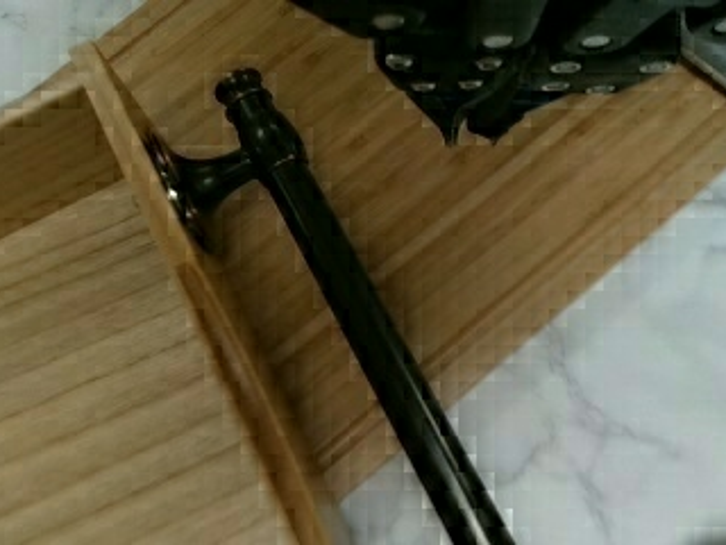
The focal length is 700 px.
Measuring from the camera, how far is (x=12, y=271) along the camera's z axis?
36.9 centimetres

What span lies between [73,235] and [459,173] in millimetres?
211

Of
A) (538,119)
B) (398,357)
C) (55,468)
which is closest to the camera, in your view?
(398,357)

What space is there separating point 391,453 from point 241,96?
0.186 meters

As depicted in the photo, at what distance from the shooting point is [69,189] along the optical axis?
1.193 feet

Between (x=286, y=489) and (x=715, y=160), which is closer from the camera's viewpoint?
(x=286, y=489)

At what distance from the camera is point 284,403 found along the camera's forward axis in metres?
0.331

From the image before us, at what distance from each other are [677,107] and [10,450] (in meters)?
0.389

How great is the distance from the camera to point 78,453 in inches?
13.44

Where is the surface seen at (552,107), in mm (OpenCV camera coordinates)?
(103, -90, 387)

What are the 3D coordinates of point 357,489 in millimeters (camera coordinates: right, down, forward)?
(-3, 109, 354)

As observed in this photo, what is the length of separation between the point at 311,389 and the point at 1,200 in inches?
7.20

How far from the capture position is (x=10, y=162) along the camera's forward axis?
323mm

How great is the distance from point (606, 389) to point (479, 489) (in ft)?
0.377

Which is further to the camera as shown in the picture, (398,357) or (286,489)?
(398,357)

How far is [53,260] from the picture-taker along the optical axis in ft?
1.212

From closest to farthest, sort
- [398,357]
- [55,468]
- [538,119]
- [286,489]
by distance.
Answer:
[286,489]
[398,357]
[55,468]
[538,119]

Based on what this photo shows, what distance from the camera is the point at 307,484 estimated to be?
26.9 cm

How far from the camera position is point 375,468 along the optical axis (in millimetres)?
347

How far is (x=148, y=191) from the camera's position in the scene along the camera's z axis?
286 mm

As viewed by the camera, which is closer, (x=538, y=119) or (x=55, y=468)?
(x=55, y=468)

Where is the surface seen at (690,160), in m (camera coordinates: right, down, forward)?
(0.173, -0.059, 0.378)

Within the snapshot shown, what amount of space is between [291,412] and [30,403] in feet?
0.438
